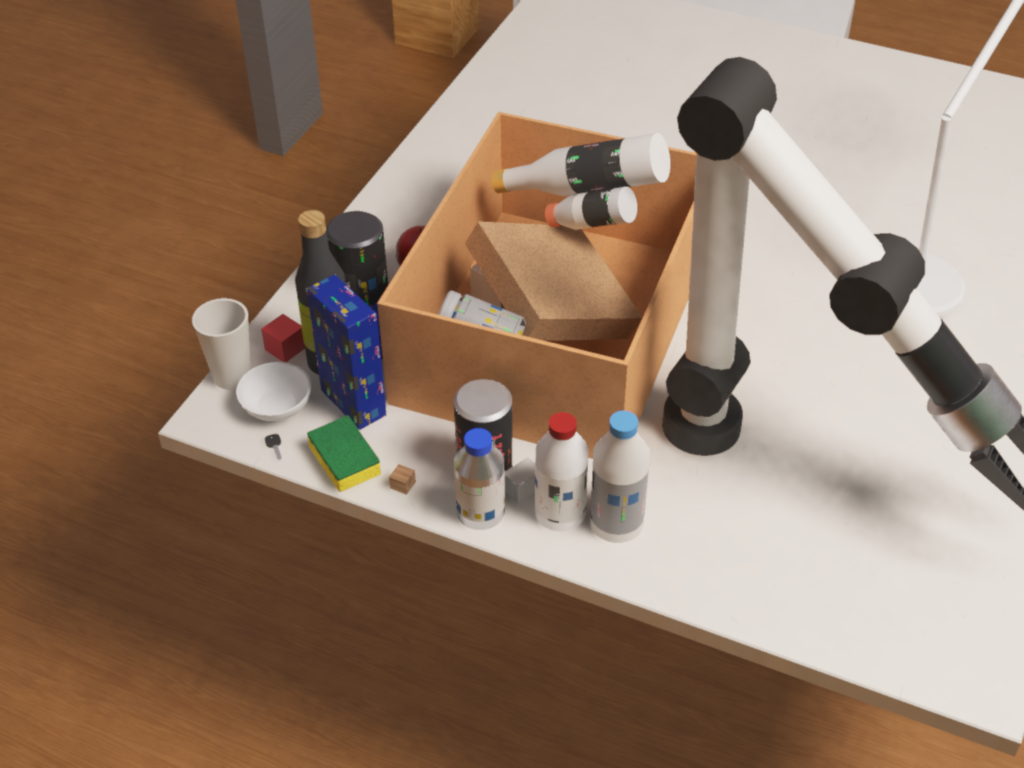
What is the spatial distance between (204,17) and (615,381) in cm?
227.5

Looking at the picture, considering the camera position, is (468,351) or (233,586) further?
(233,586)

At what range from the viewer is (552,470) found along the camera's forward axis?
157.5 cm

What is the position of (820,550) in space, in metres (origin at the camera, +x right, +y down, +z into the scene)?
(0.347, 0.187, 1.627)

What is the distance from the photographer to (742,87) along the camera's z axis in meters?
1.402

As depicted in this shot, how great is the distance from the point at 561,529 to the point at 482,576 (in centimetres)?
72.5

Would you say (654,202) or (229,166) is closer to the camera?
(654,202)

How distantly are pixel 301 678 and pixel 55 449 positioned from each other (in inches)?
26.50

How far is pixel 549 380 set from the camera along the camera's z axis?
165.5 cm

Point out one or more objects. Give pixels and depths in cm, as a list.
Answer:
- key (274, 444): 173.9 cm

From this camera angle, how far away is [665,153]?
1.784 metres

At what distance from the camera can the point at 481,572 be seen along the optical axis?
2354 millimetres

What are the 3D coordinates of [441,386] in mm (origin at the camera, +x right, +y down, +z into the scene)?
(-84, 3, 1729)

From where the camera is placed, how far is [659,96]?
7.360 feet

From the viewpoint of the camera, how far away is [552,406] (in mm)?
1684

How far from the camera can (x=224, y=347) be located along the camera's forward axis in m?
1.745

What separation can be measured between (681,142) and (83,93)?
170.8 cm

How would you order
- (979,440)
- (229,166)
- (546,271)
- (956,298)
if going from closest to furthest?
(979,440), (546,271), (956,298), (229,166)
